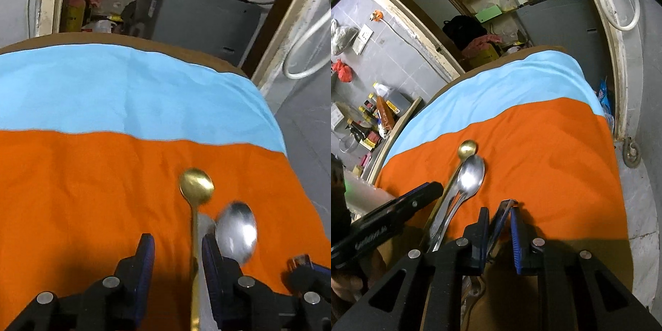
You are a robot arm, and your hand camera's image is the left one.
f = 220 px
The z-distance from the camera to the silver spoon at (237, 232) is 5.2 in.
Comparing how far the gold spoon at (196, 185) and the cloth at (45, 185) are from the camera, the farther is the gold spoon.
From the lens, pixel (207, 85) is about 10.1 in away.
